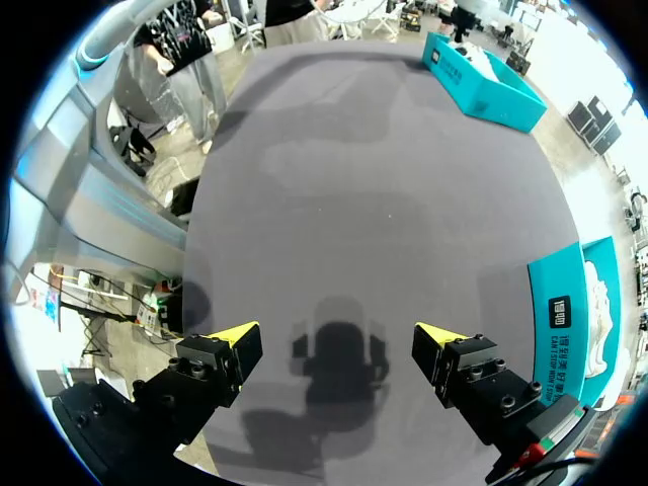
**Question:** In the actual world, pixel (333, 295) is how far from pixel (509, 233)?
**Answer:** 353 mm.

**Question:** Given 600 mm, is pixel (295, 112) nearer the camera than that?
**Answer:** Yes.

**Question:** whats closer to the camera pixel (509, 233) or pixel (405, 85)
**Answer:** Pixel (509, 233).

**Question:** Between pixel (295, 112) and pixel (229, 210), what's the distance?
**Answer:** 270 mm.

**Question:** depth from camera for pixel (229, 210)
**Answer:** 339 mm.

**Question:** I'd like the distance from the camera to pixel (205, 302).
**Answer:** 292 mm.

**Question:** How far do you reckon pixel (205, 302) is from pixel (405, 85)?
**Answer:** 699 mm.

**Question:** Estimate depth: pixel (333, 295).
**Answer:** 295 mm.

